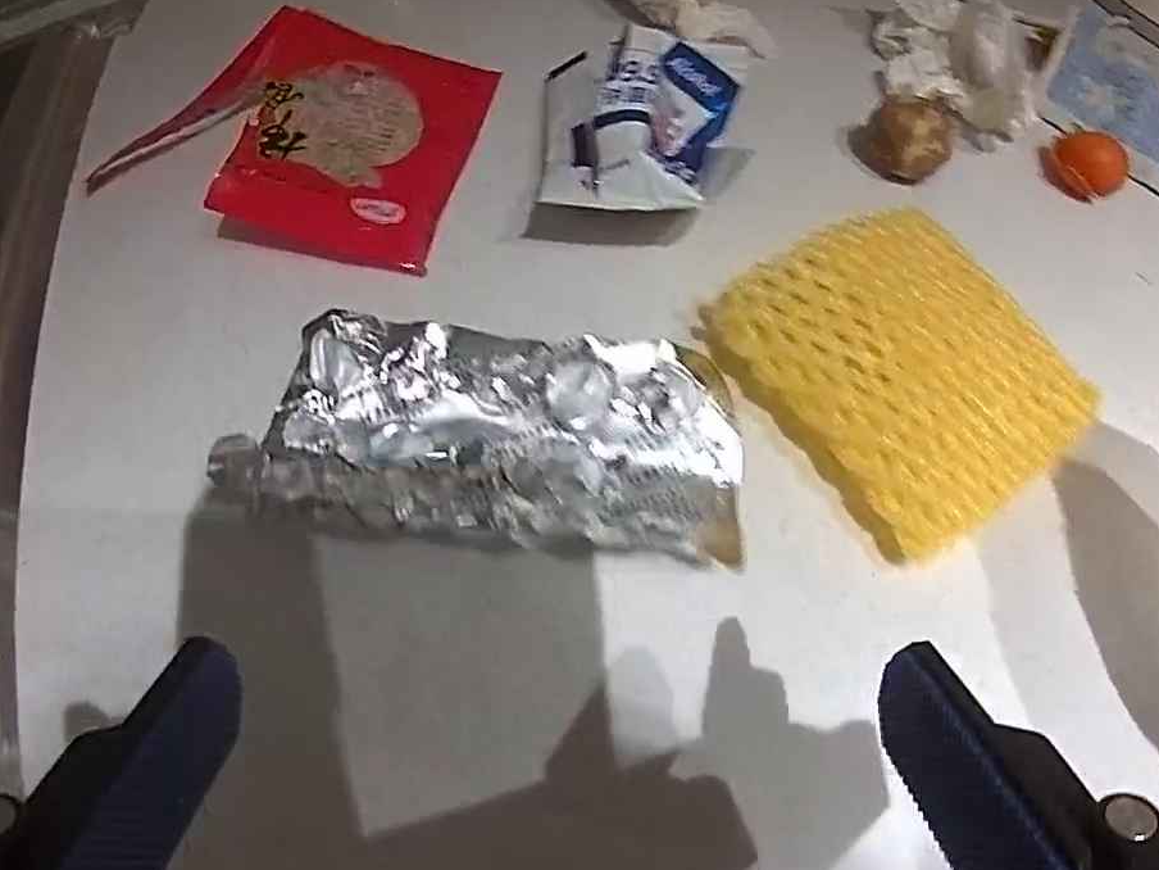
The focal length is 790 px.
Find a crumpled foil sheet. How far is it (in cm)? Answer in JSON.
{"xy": [498, 451], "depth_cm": 19.5}
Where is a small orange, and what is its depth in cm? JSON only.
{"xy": [1087, 162], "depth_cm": 26.4}
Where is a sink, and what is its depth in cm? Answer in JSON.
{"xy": [1, 311], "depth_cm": 20.9}
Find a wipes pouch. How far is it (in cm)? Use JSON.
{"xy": [651, 117], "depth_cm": 21.9}
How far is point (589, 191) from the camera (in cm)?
22.1
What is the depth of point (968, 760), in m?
0.082
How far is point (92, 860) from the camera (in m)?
0.065
